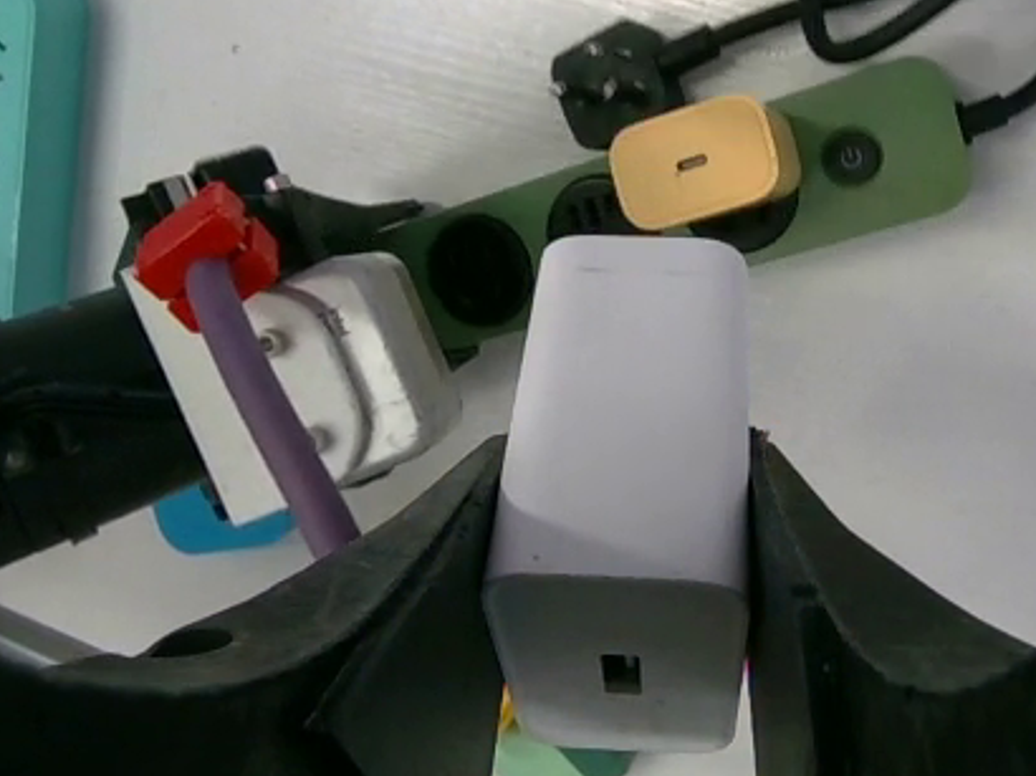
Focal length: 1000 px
To place the green power strip located at (883, 147) at the white plug located at (612, 597), the robot would have to move it horizontally to the left in the image.
Along the image's vertical axis, the white plug located at (612, 597) is displaced from the green power strip located at (883, 147) in this direction: down.
the depth move for the green power strip located at (883, 147) to reach the white plug located at (612, 597), relative to the camera, is closer
